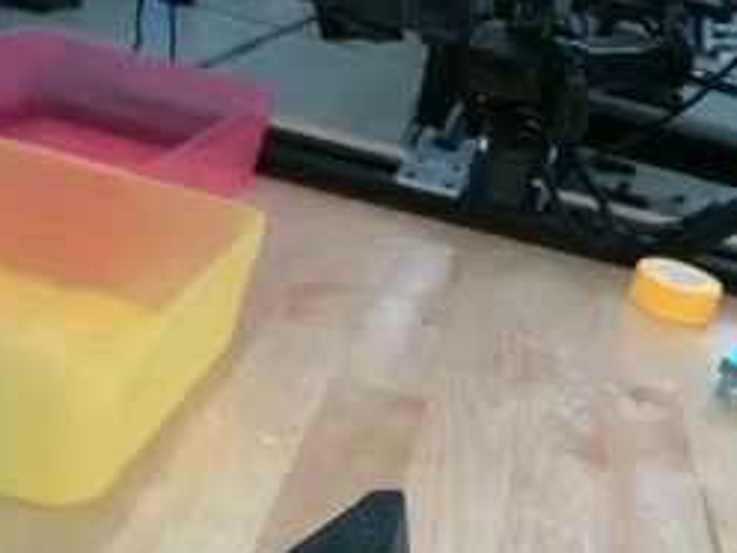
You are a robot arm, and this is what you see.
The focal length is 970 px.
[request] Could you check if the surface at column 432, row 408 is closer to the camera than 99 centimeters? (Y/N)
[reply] Y
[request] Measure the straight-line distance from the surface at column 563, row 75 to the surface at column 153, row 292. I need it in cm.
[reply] ~34.5 centimeters
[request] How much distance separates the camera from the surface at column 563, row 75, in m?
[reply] ~0.693 meters
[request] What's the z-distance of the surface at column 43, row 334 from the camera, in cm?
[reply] ~47.2 centimeters
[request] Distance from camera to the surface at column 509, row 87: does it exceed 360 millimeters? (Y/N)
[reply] Y
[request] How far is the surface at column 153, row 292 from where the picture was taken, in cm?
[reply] ~51.1 centimeters
